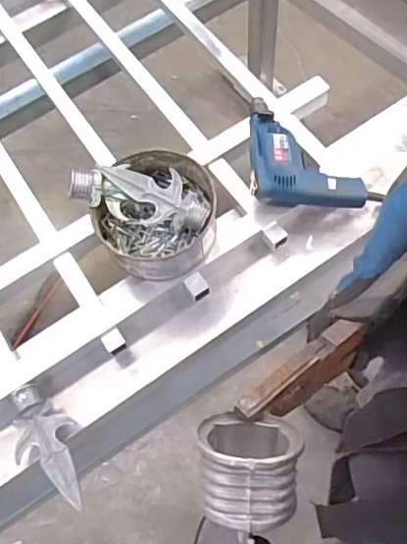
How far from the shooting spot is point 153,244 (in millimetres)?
740

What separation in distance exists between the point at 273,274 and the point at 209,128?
3.559 ft

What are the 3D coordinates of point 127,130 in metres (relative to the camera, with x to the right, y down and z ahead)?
(-0.246, -0.456, 1.756)

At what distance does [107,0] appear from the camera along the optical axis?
1085 mm

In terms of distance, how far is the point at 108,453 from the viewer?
0.886m

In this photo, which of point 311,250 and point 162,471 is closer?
point 311,250

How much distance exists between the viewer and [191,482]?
4.140 ft

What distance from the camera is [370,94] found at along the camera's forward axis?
5.657 ft

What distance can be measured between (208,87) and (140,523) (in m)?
1.206

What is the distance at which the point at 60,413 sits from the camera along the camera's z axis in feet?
2.307

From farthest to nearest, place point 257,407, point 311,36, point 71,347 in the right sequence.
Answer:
point 311,36
point 71,347
point 257,407

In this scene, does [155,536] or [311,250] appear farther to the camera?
[155,536]

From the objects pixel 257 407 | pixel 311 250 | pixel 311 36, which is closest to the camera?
pixel 257 407

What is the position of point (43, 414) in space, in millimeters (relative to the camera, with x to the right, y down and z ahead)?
(-201, 178, 703)

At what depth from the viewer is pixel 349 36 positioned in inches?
44.99

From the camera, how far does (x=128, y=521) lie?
124.8 centimetres

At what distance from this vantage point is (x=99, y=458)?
2.892 feet

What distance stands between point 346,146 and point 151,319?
0.395 m

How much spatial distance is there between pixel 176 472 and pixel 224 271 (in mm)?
677

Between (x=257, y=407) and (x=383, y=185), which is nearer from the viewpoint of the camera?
(x=257, y=407)

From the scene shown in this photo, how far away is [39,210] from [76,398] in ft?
0.879

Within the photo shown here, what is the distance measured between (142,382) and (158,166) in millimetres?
292

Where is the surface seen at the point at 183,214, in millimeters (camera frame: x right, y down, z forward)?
(-26, -75, 720)
